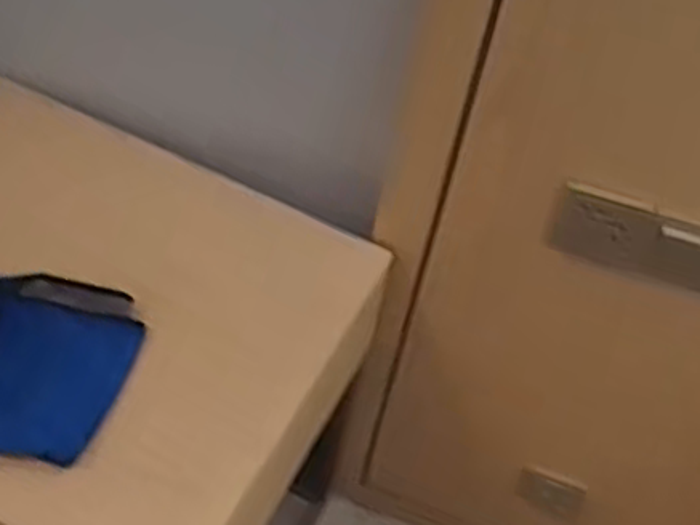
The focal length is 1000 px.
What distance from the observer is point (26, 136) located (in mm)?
1060

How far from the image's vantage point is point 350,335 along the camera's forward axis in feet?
3.247

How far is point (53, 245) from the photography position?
1.023 meters

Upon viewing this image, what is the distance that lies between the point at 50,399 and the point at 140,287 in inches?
6.63

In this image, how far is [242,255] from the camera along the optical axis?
105.0 cm

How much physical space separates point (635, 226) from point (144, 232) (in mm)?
494

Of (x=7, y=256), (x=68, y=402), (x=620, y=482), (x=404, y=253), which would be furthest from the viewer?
(x=620, y=482)

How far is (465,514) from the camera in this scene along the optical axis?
1.403m

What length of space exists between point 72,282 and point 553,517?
0.766m

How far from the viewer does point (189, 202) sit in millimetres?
1054

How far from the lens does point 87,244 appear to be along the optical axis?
1034mm

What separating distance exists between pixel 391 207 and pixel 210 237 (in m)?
0.203

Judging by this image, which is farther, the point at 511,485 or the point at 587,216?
the point at 511,485

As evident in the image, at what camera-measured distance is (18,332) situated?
3.054 ft

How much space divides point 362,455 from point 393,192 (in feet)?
1.560

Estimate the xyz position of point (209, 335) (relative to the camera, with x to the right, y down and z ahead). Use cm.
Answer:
(-14.4, 7.4, 101.0)

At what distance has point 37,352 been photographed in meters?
0.920

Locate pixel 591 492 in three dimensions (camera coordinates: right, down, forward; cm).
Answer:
(32.9, 31.3, 137.1)

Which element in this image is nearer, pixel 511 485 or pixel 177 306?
pixel 177 306

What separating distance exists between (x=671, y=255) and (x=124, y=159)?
22.47 inches

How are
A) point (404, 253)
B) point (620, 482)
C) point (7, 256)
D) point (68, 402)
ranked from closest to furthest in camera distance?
1. point (68, 402)
2. point (7, 256)
3. point (404, 253)
4. point (620, 482)

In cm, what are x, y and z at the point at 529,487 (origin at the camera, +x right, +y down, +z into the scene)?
(24.6, 30.8, 137.6)

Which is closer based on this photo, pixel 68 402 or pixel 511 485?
pixel 68 402
